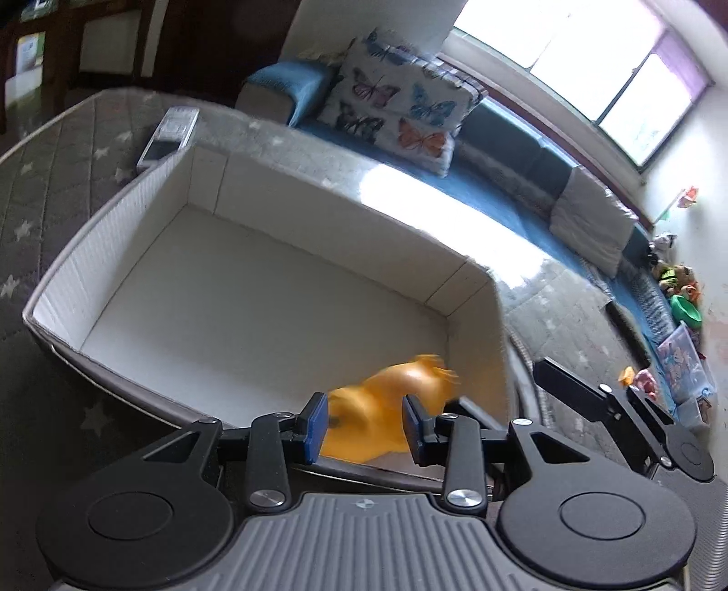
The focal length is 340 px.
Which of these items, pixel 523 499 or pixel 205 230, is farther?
pixel 205 230

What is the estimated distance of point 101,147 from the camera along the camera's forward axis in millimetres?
274

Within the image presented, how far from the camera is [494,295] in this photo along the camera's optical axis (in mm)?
267

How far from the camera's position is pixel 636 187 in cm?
206.6

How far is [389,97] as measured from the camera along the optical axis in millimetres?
1233

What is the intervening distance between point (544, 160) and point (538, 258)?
1461mm

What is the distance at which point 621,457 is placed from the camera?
0.328m

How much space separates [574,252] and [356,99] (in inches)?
55.69

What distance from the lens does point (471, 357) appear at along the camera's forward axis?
264 mm

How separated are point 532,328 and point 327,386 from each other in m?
0.287

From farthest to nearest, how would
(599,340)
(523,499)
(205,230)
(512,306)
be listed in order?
(599,340), (512,306), (205,230), (523,499)

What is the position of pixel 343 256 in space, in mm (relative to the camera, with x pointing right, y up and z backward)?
(-20, 55, -291)

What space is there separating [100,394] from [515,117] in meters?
2.213

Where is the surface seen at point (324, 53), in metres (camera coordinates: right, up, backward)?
(-0.199, 1.265, -1.235)

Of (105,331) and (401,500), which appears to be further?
(105,331)

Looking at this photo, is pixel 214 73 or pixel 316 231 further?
pixel 214 73

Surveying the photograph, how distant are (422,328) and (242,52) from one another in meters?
2.097

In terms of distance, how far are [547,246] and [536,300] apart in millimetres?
1277

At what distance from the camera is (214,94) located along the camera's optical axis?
1625mm

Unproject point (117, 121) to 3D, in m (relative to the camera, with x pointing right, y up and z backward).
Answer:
(-0.343, 0.274, -0.310)

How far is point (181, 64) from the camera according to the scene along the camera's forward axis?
1456 mm

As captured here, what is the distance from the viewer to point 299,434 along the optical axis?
4.14 inches

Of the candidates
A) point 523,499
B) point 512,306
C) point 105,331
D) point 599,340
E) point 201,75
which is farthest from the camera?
point 201,75
